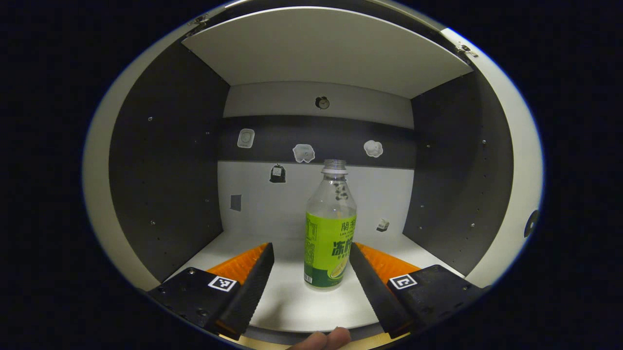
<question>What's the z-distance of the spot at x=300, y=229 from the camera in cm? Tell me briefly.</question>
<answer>33.2 centimeters or so.</answer>
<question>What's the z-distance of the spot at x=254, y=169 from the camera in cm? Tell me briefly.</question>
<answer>30.7 centimeters or so.</answer>
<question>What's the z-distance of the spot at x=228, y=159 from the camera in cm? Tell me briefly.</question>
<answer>29.9 centimeters or so.</answer>
